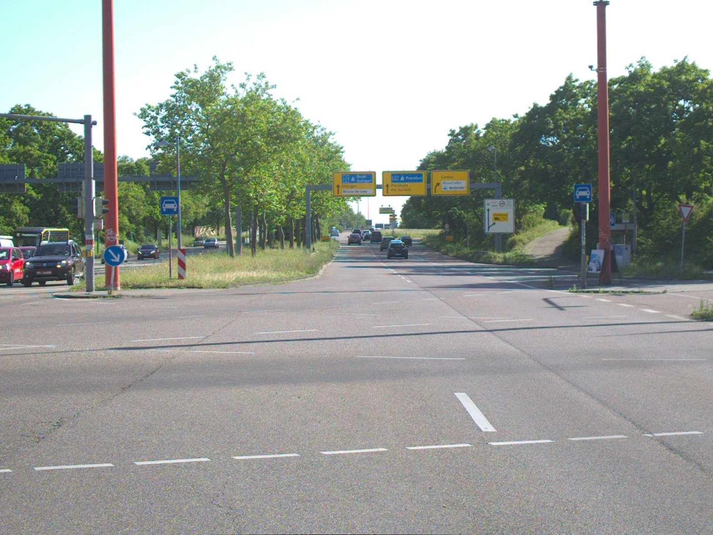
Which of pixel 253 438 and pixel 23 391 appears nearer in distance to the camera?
pixel 253 438

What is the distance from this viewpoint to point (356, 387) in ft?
53.3

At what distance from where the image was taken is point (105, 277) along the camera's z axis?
46550 mm

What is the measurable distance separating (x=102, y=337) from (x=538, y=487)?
607 inches

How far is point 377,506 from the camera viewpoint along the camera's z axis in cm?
910

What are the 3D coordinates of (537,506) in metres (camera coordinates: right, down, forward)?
(1.10, 1.44, 9.32)

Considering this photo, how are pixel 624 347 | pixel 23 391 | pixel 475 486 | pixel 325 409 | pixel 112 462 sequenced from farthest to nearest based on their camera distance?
1. pixel 624 347
2. pixel 23 391
3. pixel 325 409
4. pixel 112 462
5. pixel 475 486

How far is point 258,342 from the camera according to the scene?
23049 millimetres

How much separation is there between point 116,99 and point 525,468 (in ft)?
127

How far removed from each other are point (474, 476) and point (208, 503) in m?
1.97

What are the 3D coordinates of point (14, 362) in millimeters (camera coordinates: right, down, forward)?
(-4335, 1195, 19254)

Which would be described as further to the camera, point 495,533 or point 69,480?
point 69,480

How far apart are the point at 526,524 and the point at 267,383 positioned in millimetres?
8276

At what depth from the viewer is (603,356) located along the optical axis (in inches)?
811

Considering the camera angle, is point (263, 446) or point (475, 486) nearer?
point (475, 486)

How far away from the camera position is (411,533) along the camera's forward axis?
827cm

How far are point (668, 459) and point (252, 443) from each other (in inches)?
124

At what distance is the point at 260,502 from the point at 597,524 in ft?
6.66

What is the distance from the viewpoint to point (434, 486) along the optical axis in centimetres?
986

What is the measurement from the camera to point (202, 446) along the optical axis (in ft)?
38.4

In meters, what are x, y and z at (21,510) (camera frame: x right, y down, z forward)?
(-1.99, 1.43, 9.04)

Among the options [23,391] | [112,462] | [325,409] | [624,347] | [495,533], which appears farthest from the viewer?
[624,347]

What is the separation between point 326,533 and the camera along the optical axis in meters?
8.24
